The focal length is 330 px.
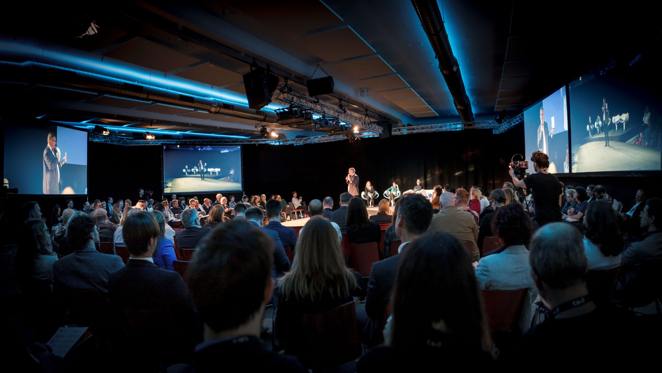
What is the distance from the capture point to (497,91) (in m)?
9.67

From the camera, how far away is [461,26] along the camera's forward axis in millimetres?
5723

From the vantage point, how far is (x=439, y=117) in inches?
553

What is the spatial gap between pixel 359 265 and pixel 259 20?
395cm

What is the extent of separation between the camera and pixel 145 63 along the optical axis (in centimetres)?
614

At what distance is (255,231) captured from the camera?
3.16 feet

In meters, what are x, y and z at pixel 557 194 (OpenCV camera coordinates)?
(2.49, 0.09, 3.59)

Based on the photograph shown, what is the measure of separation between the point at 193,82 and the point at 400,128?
7.96 meters

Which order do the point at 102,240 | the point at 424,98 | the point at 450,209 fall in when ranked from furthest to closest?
the point at 424,98
the point at 102,240
the point at 450,209

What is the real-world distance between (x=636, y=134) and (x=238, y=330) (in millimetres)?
6428

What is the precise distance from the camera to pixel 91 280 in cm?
221

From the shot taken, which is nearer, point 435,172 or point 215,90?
point 215,90

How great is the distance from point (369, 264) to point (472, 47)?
522 centimetres

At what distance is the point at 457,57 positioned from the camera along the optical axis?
716 cm

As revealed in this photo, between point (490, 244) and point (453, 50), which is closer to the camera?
point (490, 244)

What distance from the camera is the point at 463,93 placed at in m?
7.92

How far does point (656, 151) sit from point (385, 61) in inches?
180

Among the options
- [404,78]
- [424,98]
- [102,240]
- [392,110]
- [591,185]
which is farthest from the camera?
[392,110]

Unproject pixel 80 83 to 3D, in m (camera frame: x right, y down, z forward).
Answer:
(-4.22, -1.73, 5.50)

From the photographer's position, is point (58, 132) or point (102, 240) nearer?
point (102, 240)

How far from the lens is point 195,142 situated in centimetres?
1415

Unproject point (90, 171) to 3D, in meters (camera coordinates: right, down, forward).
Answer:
(-9.25, -0.57, 12.55)

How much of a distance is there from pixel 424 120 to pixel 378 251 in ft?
39.6
